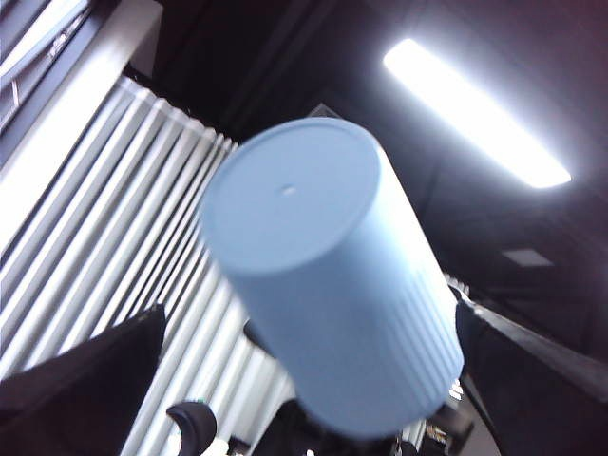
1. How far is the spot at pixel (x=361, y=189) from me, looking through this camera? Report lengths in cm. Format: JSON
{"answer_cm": 13}
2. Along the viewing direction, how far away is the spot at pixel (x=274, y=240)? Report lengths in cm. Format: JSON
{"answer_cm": 13}
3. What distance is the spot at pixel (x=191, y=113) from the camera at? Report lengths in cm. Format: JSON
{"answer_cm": 278}
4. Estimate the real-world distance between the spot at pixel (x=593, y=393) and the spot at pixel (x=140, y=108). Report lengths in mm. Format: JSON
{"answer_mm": 2965}
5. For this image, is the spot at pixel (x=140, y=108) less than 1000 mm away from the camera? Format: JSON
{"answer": false}
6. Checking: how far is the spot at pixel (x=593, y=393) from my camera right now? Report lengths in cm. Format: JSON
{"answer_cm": 8}
